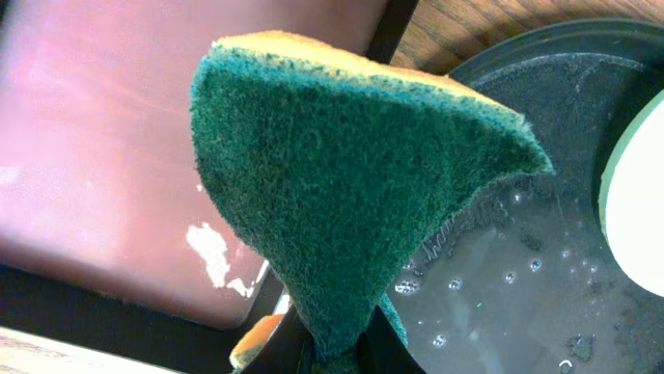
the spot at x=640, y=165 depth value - 0.235 metres
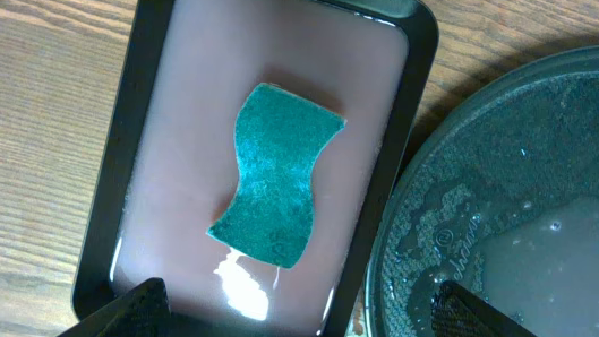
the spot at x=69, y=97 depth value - 0.269 metres
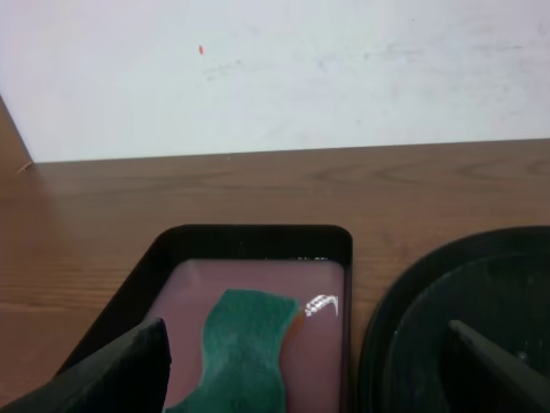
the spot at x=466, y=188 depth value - 0.450 metres
